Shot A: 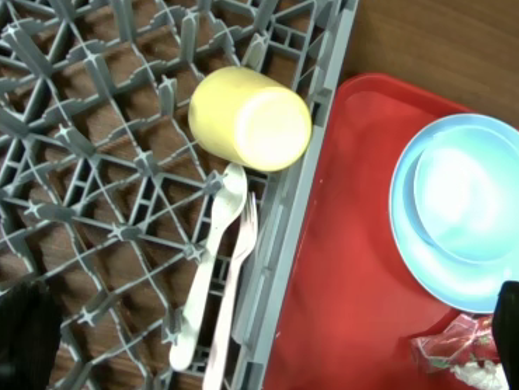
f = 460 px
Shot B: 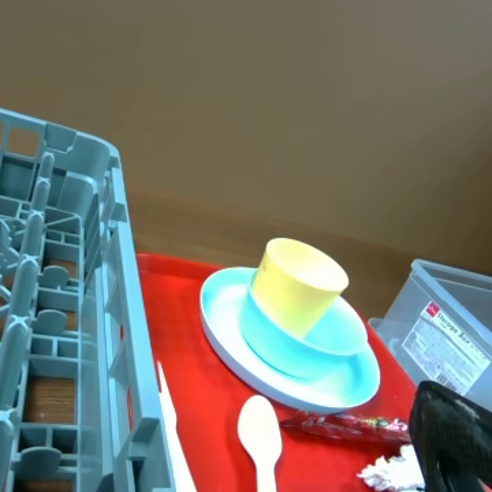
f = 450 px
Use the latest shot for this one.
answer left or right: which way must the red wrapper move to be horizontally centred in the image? left
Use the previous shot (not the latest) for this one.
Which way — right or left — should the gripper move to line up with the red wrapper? right
